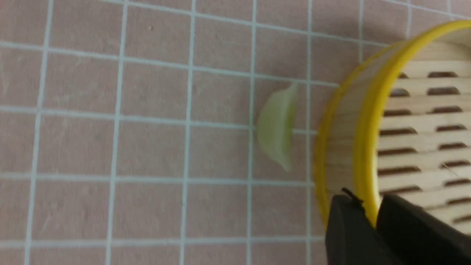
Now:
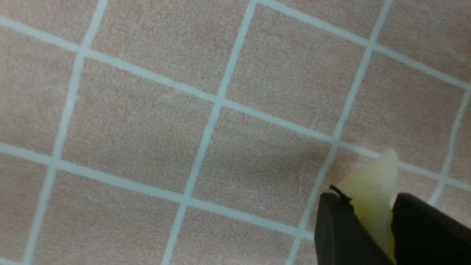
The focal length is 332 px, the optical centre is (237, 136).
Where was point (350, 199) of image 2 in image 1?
on the gripper
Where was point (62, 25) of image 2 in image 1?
out of view
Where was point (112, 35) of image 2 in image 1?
out of view
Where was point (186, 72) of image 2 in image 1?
out of view
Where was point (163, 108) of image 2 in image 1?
out of view
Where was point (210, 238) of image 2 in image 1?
out of view
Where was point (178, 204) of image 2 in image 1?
out of view
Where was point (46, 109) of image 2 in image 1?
out of view
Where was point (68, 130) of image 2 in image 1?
out of view
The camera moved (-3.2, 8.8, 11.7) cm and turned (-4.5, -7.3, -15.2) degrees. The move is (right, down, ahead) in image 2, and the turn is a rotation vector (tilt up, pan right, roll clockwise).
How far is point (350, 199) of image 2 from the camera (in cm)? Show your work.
Same point in image 1: it moves with the camera, so can't triangulate
Depth by eye ~ 12.4 cm
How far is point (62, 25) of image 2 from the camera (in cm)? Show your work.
Same point in image 1: out of view, so can't triangulate
Depth by eye ~ 11.6 cm
